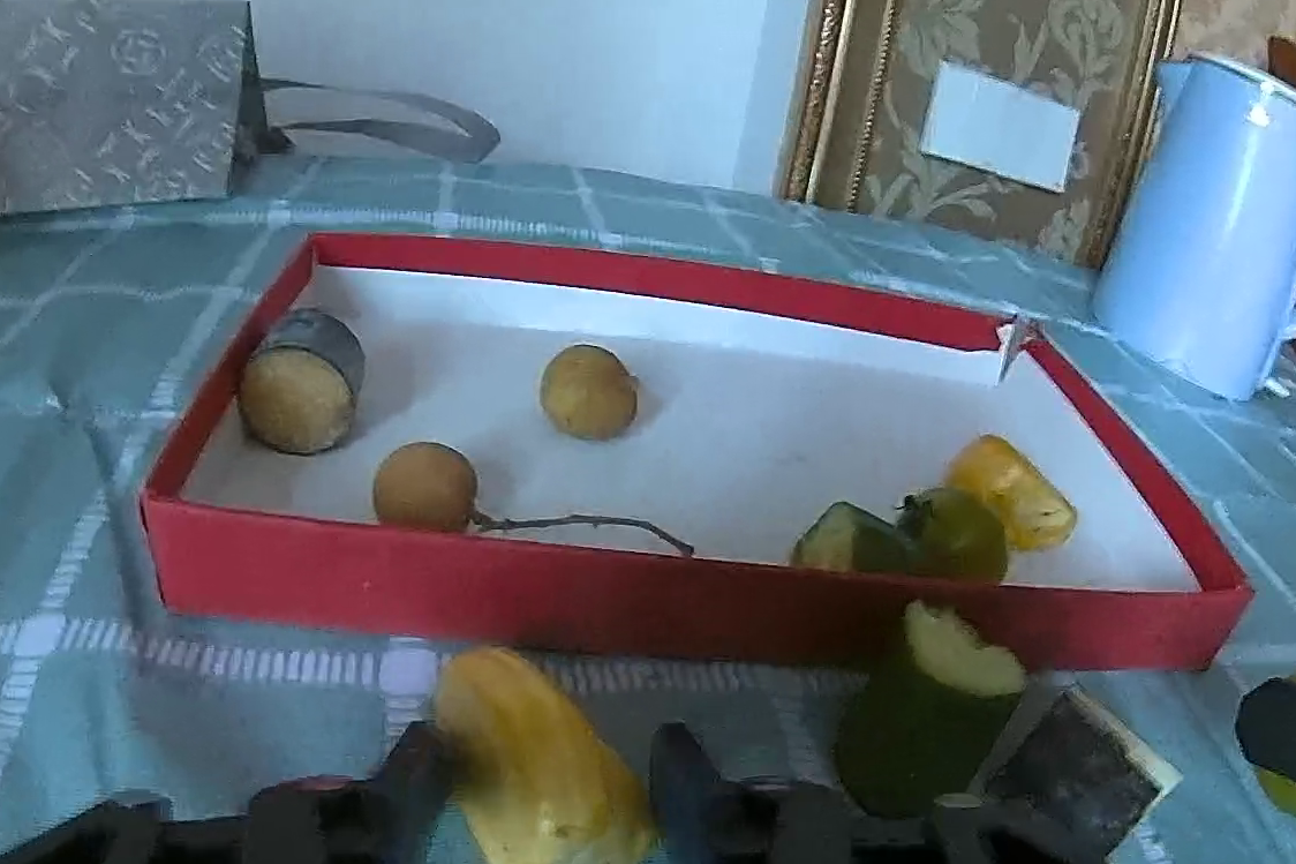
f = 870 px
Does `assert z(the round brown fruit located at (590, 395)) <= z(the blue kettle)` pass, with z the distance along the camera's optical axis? yes
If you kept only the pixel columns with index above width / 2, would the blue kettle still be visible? yes
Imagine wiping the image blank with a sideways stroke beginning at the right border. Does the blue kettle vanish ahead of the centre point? yes
